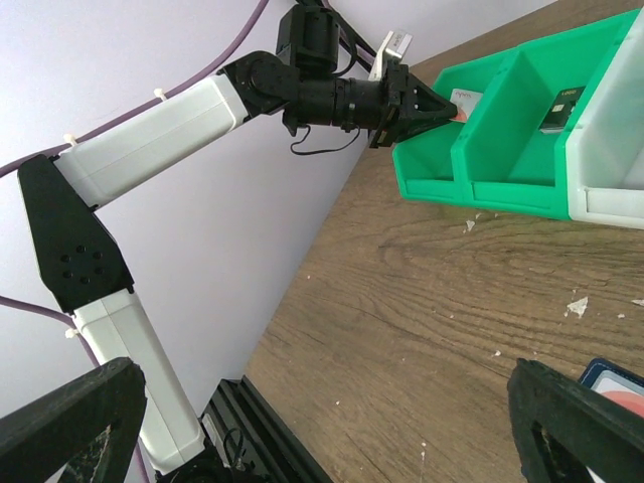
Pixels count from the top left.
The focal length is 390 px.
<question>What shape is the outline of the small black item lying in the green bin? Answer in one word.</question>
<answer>Rectangular</answer>
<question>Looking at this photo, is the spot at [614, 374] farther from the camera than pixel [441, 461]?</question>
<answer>no</answer>
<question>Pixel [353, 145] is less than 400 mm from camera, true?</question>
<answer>no</answer>
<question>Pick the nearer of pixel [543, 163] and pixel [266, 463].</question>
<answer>pixel [543, 163]</answer>
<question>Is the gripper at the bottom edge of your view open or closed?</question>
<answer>Open</answer>
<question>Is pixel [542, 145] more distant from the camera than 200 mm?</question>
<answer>yes</answer>
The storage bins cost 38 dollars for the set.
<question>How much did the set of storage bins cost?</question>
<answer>38 dollars</answer>
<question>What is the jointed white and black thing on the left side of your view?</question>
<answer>It is another robot arm.</answer>
